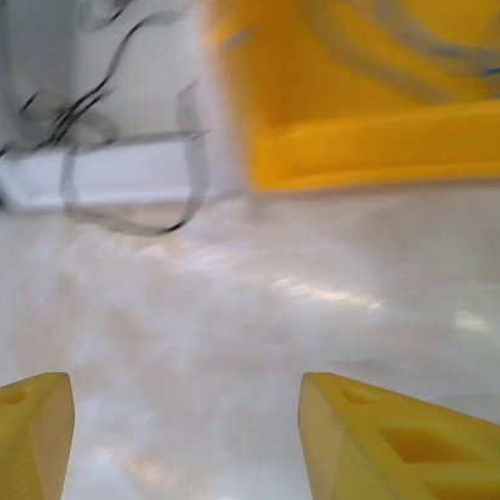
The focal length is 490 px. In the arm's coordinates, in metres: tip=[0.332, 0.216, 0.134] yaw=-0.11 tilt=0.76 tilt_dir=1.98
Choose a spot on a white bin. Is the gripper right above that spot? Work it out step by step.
White bin: at (111, 177)
Spot straight below the gripper: (309, 348)
Error right in the image ≈ -0.070 m
Error up in the image ≈ 0.072 m
Image right, in the arm's axes = (cos(yaw), sin(yaw)) = (cos(-0.11), sin(-0.11)) = (0.994, -0.110)
Image up, in the arm's axes = (-sin(yaw), cos(yaw)) = (0.110, 0.994)
Move = error right * image right + error up * image up = -0.070 * (0.994, -0.110) + 0.072 * (0.110, 0.994) = (-0.062, 0.079) m
Goal = tip + move = (0.332, 0.216) + (-0.062, 0.079) = (0.270, 0.295) m
Length of the move = sqrt((-0.062)^2 + 0.079^2) = 0.100 m
Lined up (within 0.02 m)? 0.100 >= 0.02, so no
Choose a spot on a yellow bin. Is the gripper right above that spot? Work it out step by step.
Yellow bin: at (404, 149)
Spot straight below the gripper: (309, 348)
Error right in the image ≈ 0.043 m
Error up in the image ≈ 0.068 m
Image right, in the arm's axes = (cos(yaw), sin(yaw)) = (cos(-0.11), sin(-0.11)) = (0.994, -0.110)
Image up, in the arm's axes = (-sin(yaw), cos(yaw)) = (0.110, 0.994)
Move = error right * image right + error up * image up = 0.043 * (0.994, -0.110) + 0.068 * (0.110, 0.994) = (0.050, 0.063) m
Goal = tip + move = (0.332, 0.216) + (0.050, 0.063) = (0.382, 0.279) m
Length of the move = sqrt(0.050^2 + 0.063^2) = 0.080 m
Lined up (within 0.02 m)? 0.080 >= 0.02, so no
